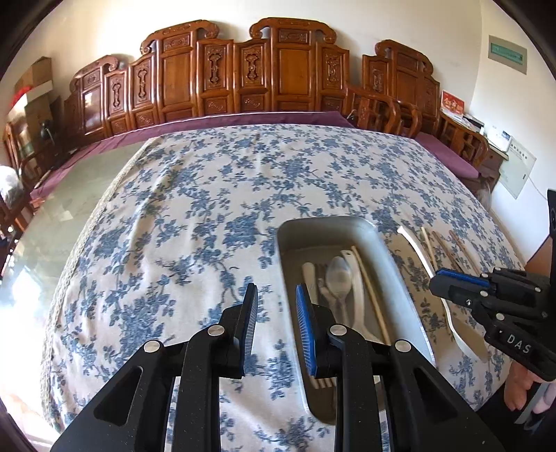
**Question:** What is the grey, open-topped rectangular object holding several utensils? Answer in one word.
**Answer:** Bin

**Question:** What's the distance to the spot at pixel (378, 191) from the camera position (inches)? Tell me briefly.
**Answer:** Maybe 15.2 in.

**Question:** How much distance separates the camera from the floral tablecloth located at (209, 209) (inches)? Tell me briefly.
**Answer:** Approximately 13.0 in.

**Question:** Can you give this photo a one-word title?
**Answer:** Utensils

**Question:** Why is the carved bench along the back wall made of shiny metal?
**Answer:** The carved bench isn't shiny metal; it looks like brown wood.

